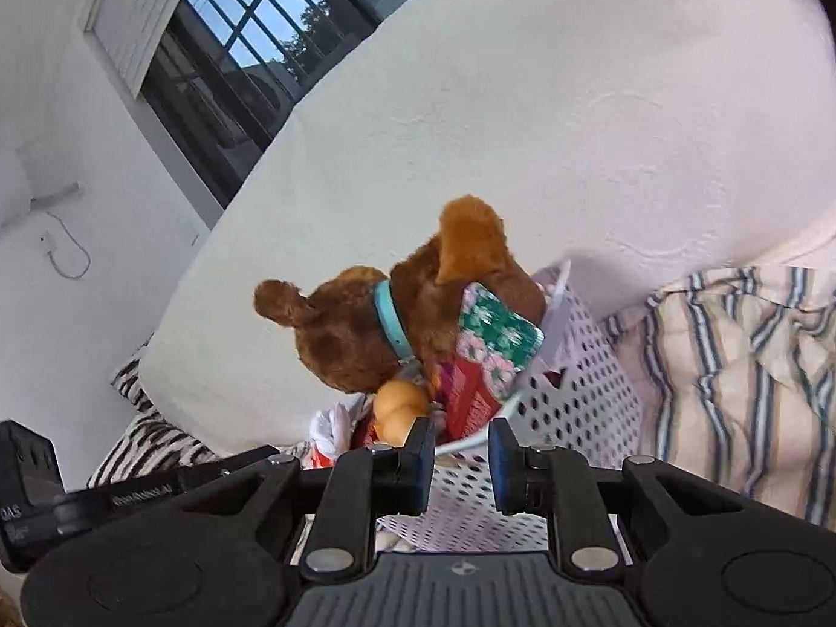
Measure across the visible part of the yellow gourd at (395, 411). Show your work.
Real size ≈ 4.9 cm
Opposite edges: (376, 434), (418, 386)
Size in the image = √((418 − 376)² + (434 − 386)²) = 64 px
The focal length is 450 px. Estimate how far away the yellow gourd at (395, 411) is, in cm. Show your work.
Depth = focal length × real size ÷ size in the image = 450 × 4.9 ÷ 64 = 34.5 cm
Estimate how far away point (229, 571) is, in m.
0.05
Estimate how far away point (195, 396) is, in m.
1.15
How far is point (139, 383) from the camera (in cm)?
144.3
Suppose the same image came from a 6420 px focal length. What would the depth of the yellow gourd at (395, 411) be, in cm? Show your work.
Depth = focal length × real size ÷ size in the image = 6420 × 4.9 ÷ 64 = 491.5 cm
